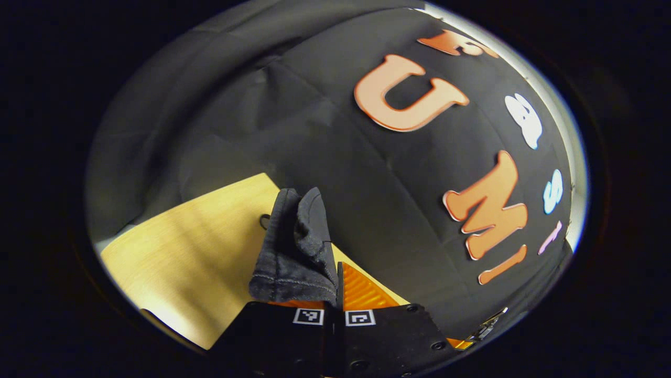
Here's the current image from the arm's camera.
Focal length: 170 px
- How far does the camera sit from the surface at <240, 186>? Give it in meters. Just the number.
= 0.433
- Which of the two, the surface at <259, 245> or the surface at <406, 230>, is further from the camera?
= surface at <406, 230>
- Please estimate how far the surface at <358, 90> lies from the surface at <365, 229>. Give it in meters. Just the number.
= 0.561
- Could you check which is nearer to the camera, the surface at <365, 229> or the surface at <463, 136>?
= surface at <463, 136>
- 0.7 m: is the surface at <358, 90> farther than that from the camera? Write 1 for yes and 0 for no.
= 0
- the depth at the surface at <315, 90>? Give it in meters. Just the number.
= 0.495
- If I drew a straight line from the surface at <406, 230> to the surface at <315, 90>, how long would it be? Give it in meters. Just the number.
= 0.632
